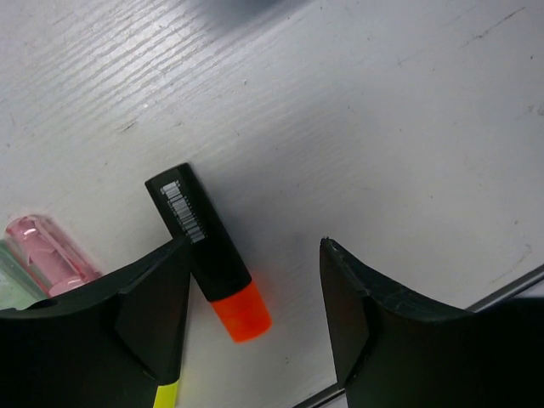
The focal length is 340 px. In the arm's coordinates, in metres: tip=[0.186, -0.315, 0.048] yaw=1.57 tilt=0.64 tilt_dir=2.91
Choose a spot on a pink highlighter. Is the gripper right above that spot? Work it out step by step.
Pink highlighter: at (47, 254)
Spot straight below the gripper: (245, 220)
Error right in the picture ~ -0.100 m
Error up in the picture ~ -0.010 m
Picture right, in the arm's axes = (cos(yaw), sin(yaw)) = (cos(1.57), sin(1.57)) = (0.001, 1.000)
Picture up, in the arm's axes = (-sin(yaw), cos(yaw)) = (-1.000, 0.001)
Move = error right * picture right + error up * picture up = -0.100 * (0.001, 1.000) + (-0.010) * (-1.000, 0.001) = (0.010, -0.100) m
Goal = tip + move = (0.186, -0.315) + (0.010, -0.100) = (0.196, -0.415) m
Distance to move = sqrt(0.010**2 + (-0.100)**2) = 0.100 m
Lined up (within 0.02 m)? 0.100 >= 0.02, so no
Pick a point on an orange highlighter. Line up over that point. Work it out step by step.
Orange highlighter: at (209, 246)
Spot straight below the gripper: (245, 220)
Error right in the picture ~ -0.020 m
Error up in the picture ~ -0.009 m
Picture right, in the arm's axes = (cos(yaw), sin(yaw)) = (cos(1.57), sin(1.57)) = (0.001, 1.000)
Picture up, in the arm's axes = (-sin(yaw), cos(yaw)) = (-1.000, 0.001)
Move = error right * picture right + error up * picture up = -0.020 * (0.001, 1.000) + (-0.009) * (-1.000, 0.001) = (0.009, -0.020) m
Goal = tip + move = (0.186, -0.315) + (0.009, -0.020) = (0.195, -0.335) m
Distance to move = sqrt(0.009**2 + (-0.020)**2) = 0.022 m
Lined up before the move (within 0.02 m)? 0.022 >= 0.02, so no
